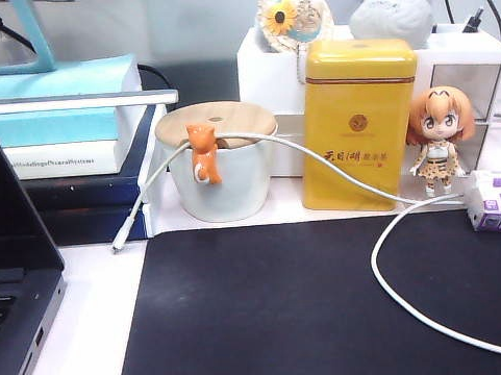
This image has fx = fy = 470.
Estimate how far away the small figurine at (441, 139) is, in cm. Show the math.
Physical size ≈ 8.2 cm
Edges: (441, 86), (441, 182)
Apparent size = 182 - 86 = 96 px
Depth = focal length * physical size / apparent size = 470 * 8.2 / 96 = 40.1 cm
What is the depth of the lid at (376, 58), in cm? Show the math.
Physical size ≈ 8.1 cm
Edges: (308, 61), (416, 57)
Apparent size = sqrt((416 - 308)^2 + (61 - 57)^2) = 108 px
Depth = focal length * physical size / apparent size = 470 * 8.1 / 108 = 35.2 cm
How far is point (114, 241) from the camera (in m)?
0.386
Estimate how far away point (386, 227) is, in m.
0.401
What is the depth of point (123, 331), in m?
0.313
